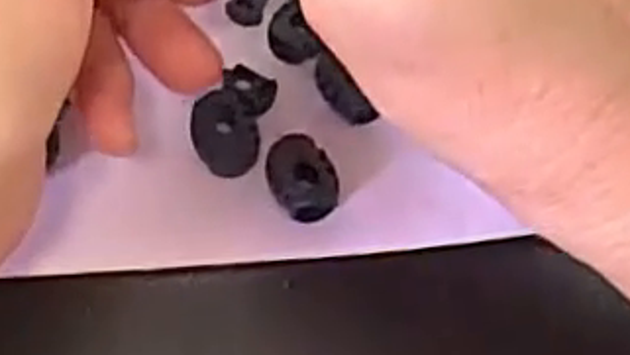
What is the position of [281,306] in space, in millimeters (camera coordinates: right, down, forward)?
(-10, 38, 345)

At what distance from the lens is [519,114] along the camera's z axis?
0.221 m

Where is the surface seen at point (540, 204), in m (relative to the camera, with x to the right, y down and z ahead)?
(0.044, 0.005, 0.234)

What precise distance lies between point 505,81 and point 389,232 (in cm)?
8.9

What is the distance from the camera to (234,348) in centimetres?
34.3

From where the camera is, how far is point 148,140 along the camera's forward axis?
0.993 ft

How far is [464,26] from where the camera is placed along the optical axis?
21.3 centimetres

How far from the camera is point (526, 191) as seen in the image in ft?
0.761

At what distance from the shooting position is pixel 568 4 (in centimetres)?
21.8

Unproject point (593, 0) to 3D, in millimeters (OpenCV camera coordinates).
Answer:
(52, -33, 221)

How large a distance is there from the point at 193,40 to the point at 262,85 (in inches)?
1.72

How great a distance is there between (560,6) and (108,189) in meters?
0.130

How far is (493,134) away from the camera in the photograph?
0.225 metres

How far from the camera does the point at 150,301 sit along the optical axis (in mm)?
339

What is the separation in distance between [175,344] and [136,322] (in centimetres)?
1.3

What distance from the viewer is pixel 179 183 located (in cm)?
30.1

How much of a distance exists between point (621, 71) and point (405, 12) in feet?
0.140
